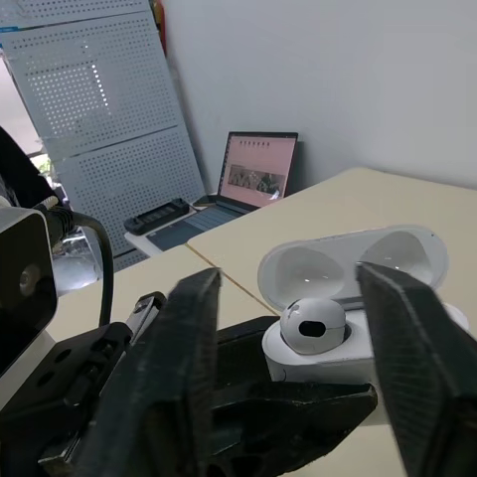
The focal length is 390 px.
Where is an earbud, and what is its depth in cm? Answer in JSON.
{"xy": [312, 322], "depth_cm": 10.7}
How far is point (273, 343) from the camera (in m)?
0.114
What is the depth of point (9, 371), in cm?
11.5
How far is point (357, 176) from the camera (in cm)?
75.1
